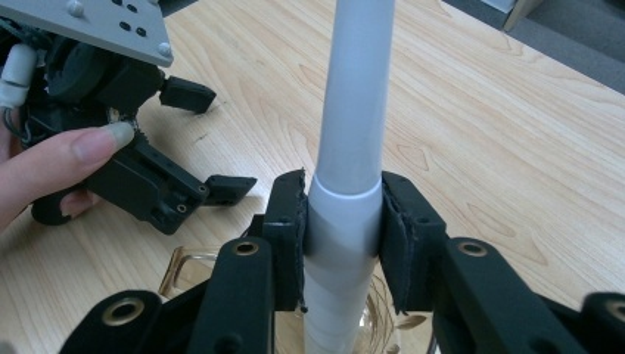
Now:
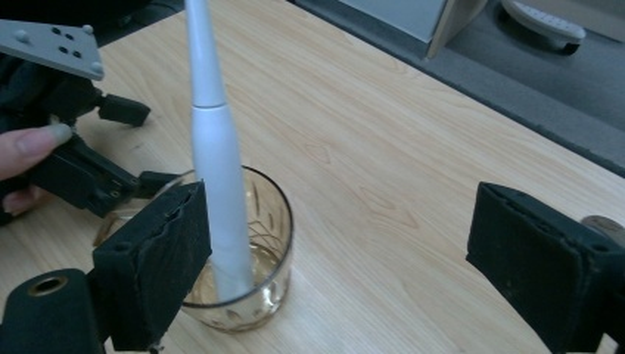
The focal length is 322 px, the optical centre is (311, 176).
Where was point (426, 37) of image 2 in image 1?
[506, 6]
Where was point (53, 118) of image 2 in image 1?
[113, 112]
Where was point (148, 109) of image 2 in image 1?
[213, 94]
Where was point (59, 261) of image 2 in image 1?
[120, 271]
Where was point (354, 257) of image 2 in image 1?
hidden
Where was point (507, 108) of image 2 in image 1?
hidden
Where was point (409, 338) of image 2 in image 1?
out of view
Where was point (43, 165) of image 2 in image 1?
[102, 170]
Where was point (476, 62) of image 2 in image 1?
[564, 36]
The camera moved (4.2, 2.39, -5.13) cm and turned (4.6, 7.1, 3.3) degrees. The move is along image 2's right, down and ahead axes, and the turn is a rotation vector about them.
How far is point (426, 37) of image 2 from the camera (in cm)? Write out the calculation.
Same point in image 1: (506, 6)
Lens distortion: small
Without the rotation = (506, 6) rotated by (-4.6, -7.1, -3.3) degrees = (441, 38)
Parallax in x = 441 - 426 = 15 px
Pixels from centre = 441 - 311 = 130 px
Depth = (focal length * move right - pixels from centre * move ahead) / parallax = (322 * 4.2 - 130 * (-5.13)) / 15 = (1352.4 - (-666.9)) / 15 = 2019.3 / 15 = 134.6 cm
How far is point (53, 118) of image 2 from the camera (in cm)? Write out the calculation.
Same point in image 1: (113, 112)
Lens distortion: small
Without the rotation = (113, 112) rotated by (-4.6, -7.1, -3.3) degrees = (53, 147)
Parallax in y = 147 - 118 = 29 px
Pixels from centre = 147 - 176 = -29 px
Depth = (focal length * move down - pixels from centre * move ahead) / parallax = (322 * 2.39 - (-29) * (-5.13)) / 29 = (769.58 - 148.77) / 29 = 620.81 / 29 = 21.4 cm
